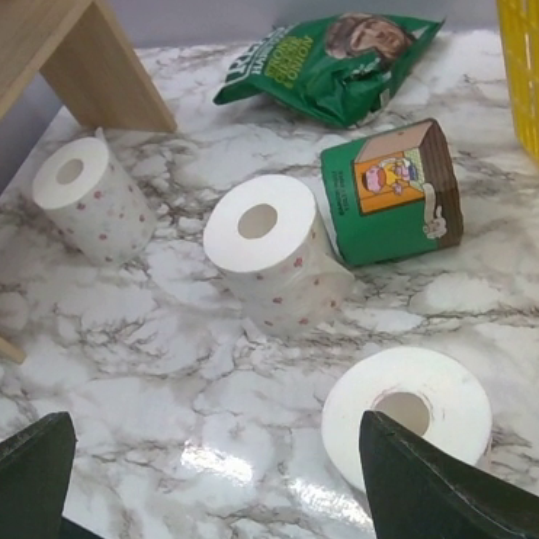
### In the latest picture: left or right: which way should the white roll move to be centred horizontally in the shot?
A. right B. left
B

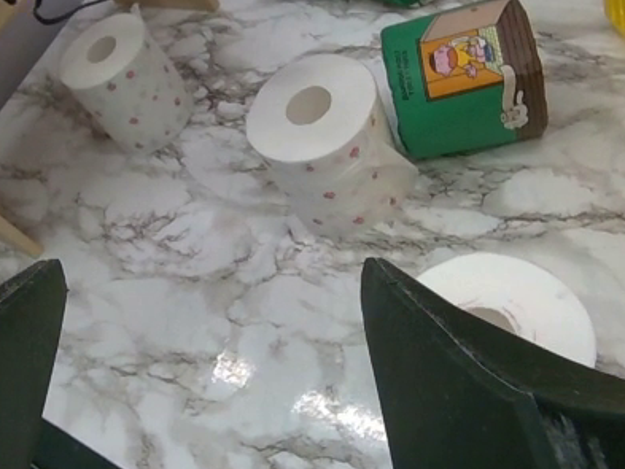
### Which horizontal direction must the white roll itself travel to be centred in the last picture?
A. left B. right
B

